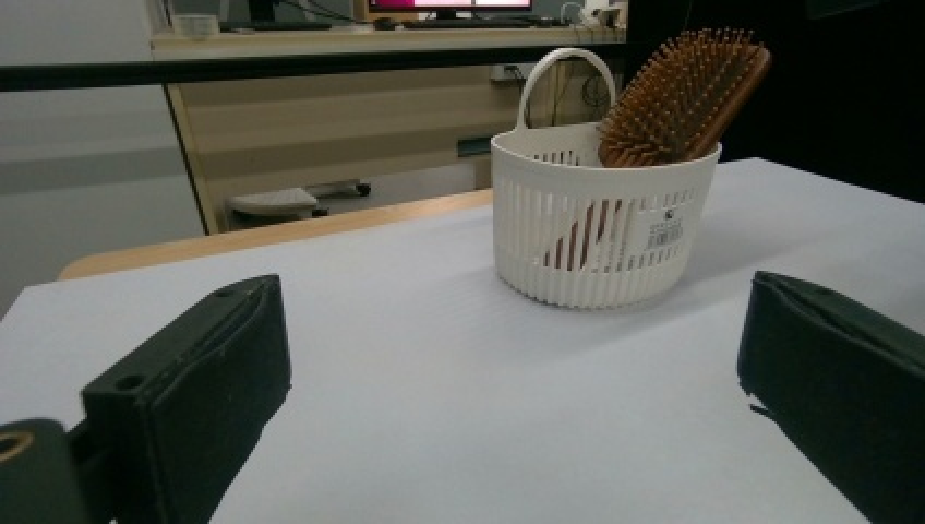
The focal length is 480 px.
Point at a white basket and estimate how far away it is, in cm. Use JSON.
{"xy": [596, 223], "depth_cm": 28.5}
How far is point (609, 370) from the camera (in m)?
0.268
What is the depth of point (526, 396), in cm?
25.0
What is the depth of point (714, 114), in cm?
32.1
